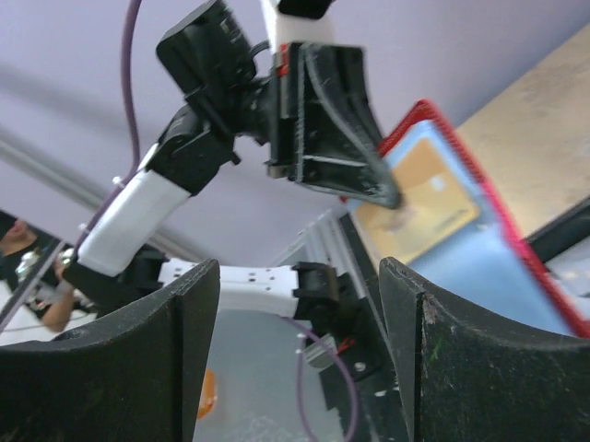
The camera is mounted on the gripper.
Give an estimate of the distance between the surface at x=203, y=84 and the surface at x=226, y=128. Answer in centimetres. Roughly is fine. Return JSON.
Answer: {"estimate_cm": 4}
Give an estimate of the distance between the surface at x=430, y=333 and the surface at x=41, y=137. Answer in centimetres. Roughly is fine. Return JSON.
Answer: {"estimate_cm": 76}
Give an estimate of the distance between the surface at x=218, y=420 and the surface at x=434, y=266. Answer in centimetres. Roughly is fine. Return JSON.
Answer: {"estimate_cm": 67}
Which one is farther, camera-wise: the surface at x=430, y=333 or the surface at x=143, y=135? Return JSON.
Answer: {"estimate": "surface at x=143, y=135"}
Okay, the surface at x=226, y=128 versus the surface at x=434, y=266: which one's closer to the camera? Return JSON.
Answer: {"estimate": "surface at x=434, y=266"}
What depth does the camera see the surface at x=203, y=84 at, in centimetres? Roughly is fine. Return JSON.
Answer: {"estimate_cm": 30}
